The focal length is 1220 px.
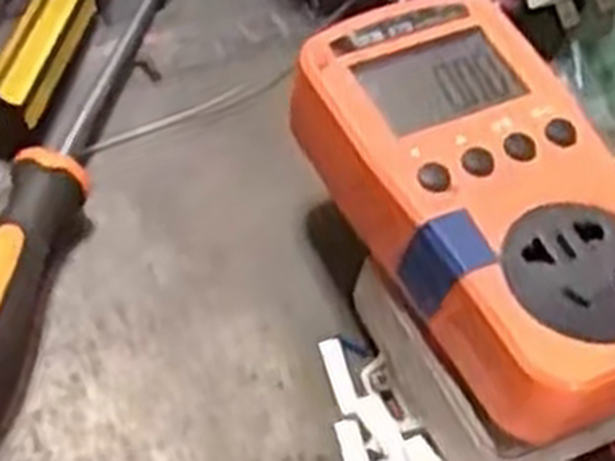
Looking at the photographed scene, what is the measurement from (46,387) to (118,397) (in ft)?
0.070

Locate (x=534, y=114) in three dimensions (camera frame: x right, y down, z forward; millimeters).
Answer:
(62, -32, 341)

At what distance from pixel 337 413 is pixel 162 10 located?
163 mm

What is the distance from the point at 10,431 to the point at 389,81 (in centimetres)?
14.4

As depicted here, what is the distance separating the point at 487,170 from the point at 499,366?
0.176ft

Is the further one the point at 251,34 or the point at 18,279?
the point at 251,34

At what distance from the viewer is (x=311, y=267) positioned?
0.378 m

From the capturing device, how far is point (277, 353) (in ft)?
1.178

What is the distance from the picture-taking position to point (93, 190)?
15.31 inches

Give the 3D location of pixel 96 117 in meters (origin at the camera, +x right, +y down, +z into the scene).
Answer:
(-0.071, -0.038, 0.401)

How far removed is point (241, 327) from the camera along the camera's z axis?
364 mm

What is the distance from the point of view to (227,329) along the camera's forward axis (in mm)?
363

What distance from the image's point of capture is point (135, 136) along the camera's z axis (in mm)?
401

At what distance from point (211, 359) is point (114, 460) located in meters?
0.042

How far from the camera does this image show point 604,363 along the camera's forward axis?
0.301 meters

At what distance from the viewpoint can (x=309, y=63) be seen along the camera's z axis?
1.120 ft

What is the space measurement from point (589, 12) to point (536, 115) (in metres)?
0.114

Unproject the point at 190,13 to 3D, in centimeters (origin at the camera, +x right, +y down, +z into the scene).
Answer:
(-4.2, -7.7, 43.2)

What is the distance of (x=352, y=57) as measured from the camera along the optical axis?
34.5cm
